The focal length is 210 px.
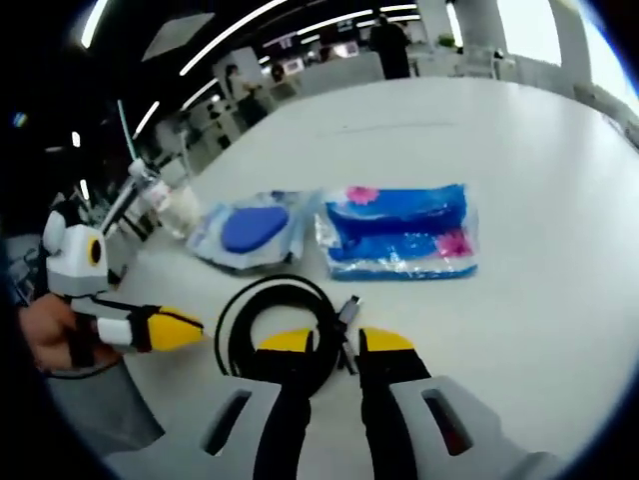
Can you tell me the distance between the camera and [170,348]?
0.116 m

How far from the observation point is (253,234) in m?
0.240

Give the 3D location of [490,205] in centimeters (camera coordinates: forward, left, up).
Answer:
(16.7, -16.5, 3.0)

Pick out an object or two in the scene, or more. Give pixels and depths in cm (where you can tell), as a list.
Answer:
- cup [171, 206]: 25.4 cm
- cable plug [346, 310]
- blue oval lid [255, 230]: 24.5 cm
- black coiled cable [262, 317]

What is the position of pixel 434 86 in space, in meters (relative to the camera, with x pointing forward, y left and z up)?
(0.513, -0.357, 0.497)

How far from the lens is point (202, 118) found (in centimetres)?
335.9

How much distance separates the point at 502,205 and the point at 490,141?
15.6 cm

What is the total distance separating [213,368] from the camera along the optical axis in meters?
0.149

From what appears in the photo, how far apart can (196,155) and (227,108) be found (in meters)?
1.189

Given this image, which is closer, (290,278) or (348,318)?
(348,318)

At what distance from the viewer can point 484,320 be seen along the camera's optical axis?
109 millimetres

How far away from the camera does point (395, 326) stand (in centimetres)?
13.4

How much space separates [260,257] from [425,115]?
406 millimetres

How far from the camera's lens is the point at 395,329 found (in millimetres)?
133

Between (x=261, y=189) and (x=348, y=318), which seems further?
(x=261, y=189)

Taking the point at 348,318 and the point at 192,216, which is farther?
the point at 192,216

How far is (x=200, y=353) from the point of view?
0.163m

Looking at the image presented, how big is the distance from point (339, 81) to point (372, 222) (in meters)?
1.005
